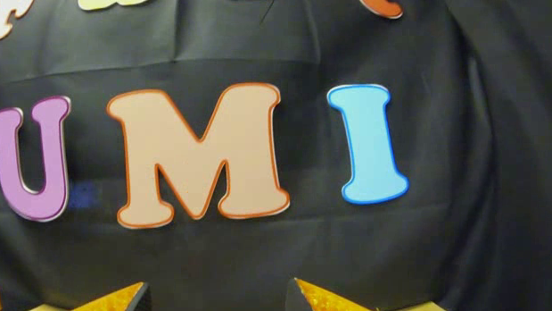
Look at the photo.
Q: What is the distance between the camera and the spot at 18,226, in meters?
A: About 0.497 meters from the camera.
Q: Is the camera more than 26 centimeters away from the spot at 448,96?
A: yep
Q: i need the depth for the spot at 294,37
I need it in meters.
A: Looks like 0.626 meters.
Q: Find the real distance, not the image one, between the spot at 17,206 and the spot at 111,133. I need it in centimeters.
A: I'd say 36.1 centimeters.
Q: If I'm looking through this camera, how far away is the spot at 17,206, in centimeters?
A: Maybe 49.0 centimeters.
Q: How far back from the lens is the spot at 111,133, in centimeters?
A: Depth: 54.4 centimeters.
